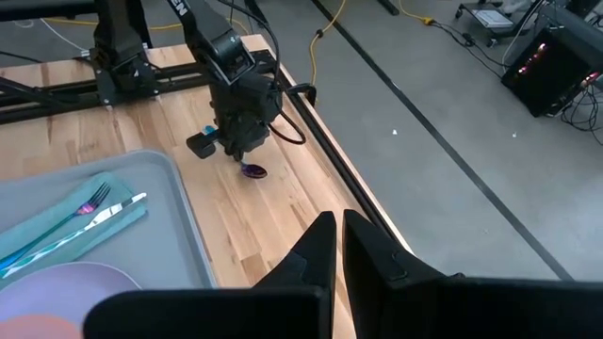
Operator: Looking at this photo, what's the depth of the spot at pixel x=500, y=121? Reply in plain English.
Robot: Looking through the camera, the spot at pixel x=500, y=121 is about 2396 mm away.
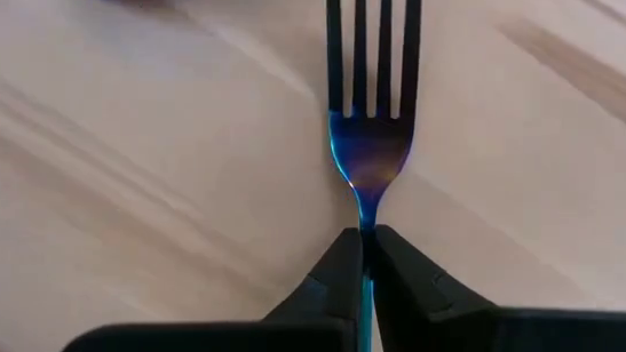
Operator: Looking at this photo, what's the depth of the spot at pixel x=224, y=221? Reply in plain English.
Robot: Looking through the camera, the spot at pixel x=224, y=221 is about 113 mm away.
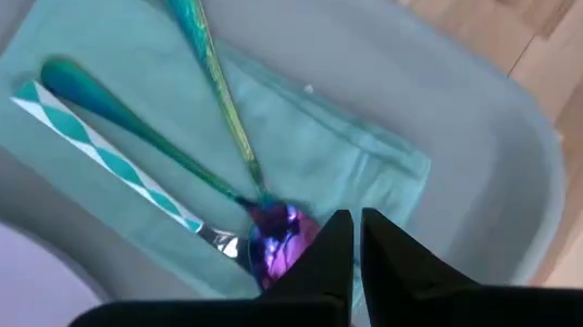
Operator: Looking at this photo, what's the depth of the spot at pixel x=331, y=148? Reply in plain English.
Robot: Looking through the camera, the spot at pixel x=331, y=148 is about 195 mm away.
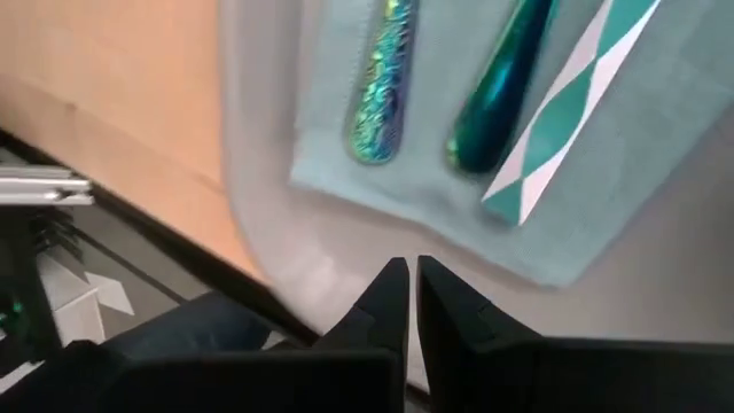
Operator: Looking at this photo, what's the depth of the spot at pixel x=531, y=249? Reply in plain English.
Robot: Looking through the camera, the spot at pixel x=531, y=249 is about 127 mm away.
